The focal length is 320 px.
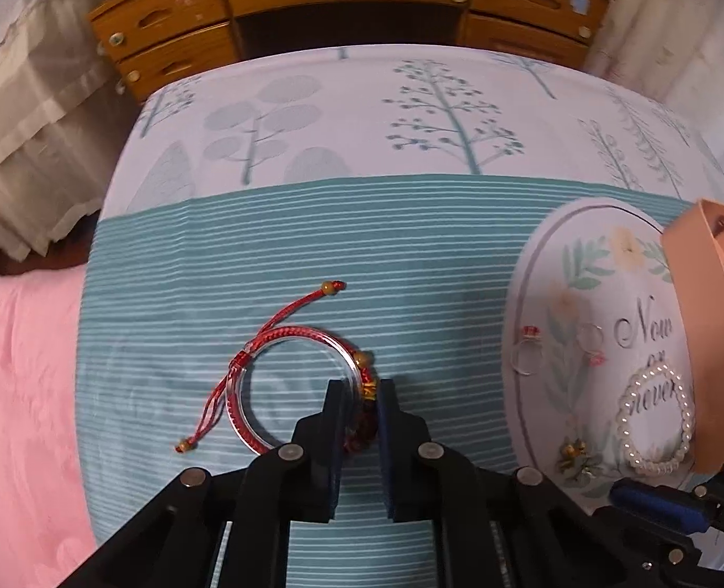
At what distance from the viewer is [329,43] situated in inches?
21.85

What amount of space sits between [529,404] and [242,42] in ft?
2.659

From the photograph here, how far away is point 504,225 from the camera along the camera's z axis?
0.152 meters

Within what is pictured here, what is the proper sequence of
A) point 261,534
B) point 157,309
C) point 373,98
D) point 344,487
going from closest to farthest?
point 261,534, point 344,487, point 157,309, point 373,98

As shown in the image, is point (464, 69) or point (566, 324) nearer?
point (566, 324)

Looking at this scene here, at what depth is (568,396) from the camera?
0.124 m

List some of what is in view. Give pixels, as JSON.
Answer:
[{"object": "wooden dresser", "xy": [349, 9]}, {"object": "pink blanket", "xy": [8, 391]}, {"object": "red cord bracelet", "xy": [265, 350]}]

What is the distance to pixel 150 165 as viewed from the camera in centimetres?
17.5

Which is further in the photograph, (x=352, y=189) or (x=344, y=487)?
(x=352, y=189)

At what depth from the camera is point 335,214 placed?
0.509 feet

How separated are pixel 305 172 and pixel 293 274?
0.060 metres

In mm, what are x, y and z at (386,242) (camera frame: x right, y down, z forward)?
(11, -24, 150)

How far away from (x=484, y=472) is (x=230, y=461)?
10.5 centimetres

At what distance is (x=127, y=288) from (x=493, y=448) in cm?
20.3

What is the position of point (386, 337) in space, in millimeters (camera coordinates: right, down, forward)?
(11, 18, 136)

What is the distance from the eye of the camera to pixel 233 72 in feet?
0.673

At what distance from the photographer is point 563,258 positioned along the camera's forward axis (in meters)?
0.146

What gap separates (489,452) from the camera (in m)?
0.118
